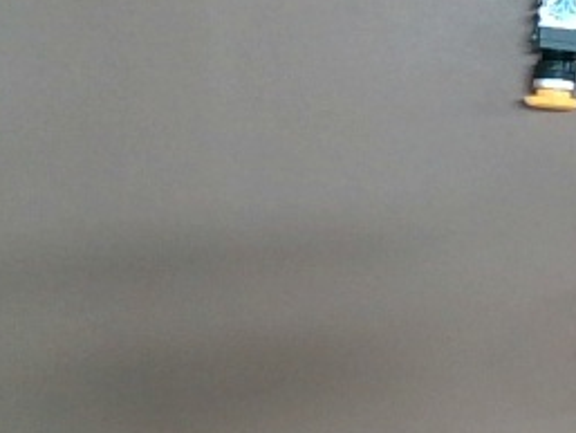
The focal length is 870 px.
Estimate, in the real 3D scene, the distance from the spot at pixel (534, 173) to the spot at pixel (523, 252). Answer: Approx. 5.8 cm.
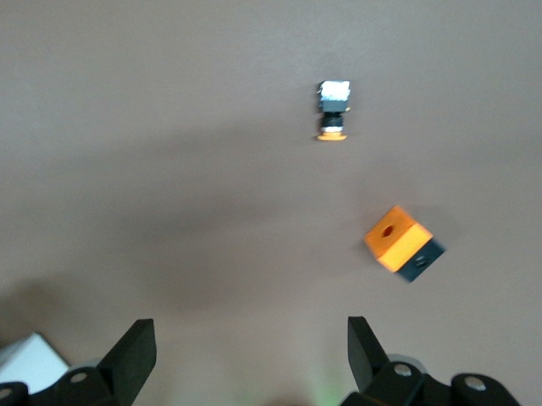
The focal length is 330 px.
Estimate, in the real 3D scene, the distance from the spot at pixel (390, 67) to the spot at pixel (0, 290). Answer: Approx. 70.7 cm.
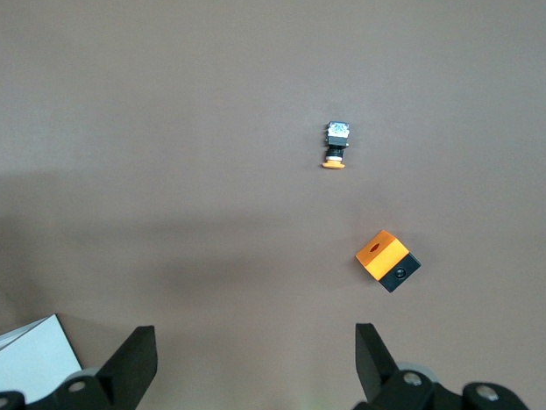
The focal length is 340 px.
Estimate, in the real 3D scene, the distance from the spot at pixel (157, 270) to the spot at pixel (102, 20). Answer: Approx. 45.3 cm.
